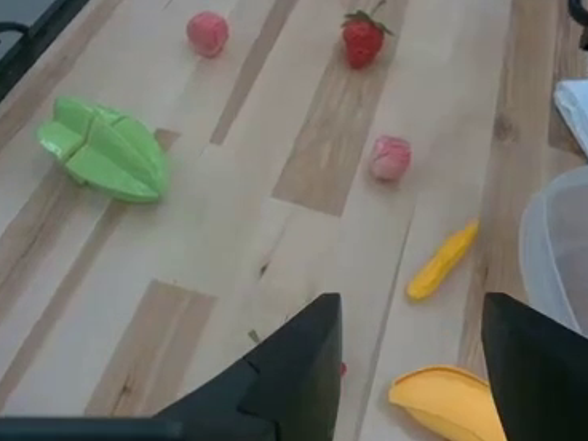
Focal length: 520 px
Q1. Poking the yellow toy banana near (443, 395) so it moves toward the image's vertical centre line: left or right side?
A1. right

Q2. Within the frame, could more equal-width items be lined up side by side to the right of the yellow toy banana than to its left?
A2. no

